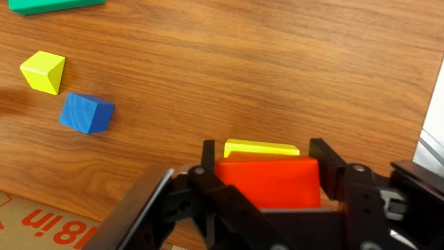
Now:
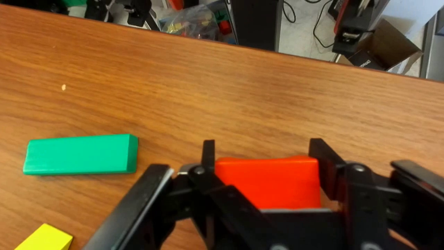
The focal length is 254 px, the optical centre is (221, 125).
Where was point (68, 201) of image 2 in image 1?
[57, 32]
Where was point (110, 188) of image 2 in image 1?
[89, 17]
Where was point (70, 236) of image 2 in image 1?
[65, 57]
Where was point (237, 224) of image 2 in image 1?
on the gripper
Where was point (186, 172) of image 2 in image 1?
on the gripper
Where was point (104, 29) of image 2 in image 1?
out of view
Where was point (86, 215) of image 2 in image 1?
[74, 40]
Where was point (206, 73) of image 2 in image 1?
out of view
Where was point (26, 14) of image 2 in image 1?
out of view
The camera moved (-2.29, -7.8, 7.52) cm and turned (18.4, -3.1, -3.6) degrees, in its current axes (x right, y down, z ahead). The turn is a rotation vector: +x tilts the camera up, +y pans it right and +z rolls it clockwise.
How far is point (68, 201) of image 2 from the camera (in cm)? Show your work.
In image 1: (57, 32)
Lens distortion: small
Corrected for the turn = (57, 32) rotated by (-18.4, 3.1, 3.6) degrees = (89, 110)
Parallax in y = 110 - 201 = -91 px
Pixels from centre = 110 - 125 = -15 px
Depth = (focal length * move down - pixels from centre * move ahead) / parallax = (254 * (-7.8) - (-15) * 7.52) / (-91) = (-1981.2 - (-112.8)) / (-91) = -1868.4 / (-91) = 20.5 cm
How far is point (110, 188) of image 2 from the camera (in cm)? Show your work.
In image 1: (89, 17)
Lens distortion: small
Corrected for the turn = (89, 17) rotated by (-18.4, 3.1, 3.6) degrees = (120, 99)
Parallax in y = 99 - 188 = -89 px
Pixels from centre = 99 - 125 = -26 px
Depth = (focal length * move down - pixels from centre * move ahead) / parallax = (254 * (-7.8) - (-26) * 7.52) / (-89) = (-1981.2 - (-195.52)) / (-89) = -1785.68 / (-89) = 20.1 cm
